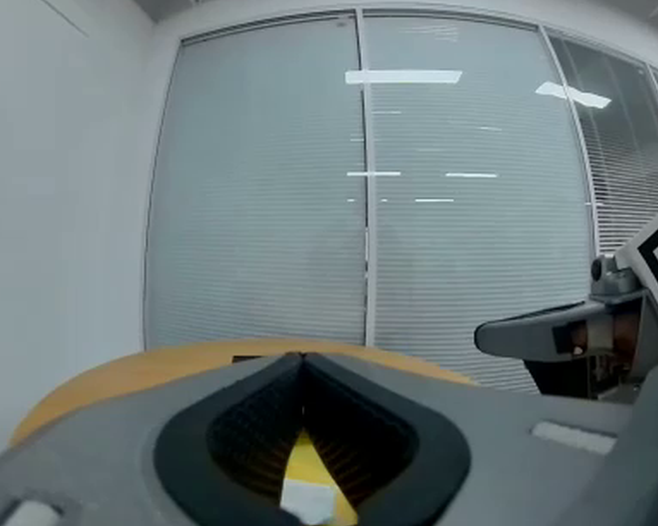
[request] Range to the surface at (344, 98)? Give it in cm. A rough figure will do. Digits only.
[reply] 105
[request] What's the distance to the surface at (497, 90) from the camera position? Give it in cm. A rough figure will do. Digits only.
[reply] 100
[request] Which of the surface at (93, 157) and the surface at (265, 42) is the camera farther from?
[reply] surface at (265, 42)
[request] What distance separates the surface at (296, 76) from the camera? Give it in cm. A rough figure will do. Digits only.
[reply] 107
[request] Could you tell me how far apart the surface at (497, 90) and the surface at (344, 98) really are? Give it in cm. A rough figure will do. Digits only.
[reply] 77
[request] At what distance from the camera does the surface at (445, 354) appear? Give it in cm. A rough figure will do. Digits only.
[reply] 104
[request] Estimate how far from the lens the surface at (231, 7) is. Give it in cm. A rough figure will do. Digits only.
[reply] 108
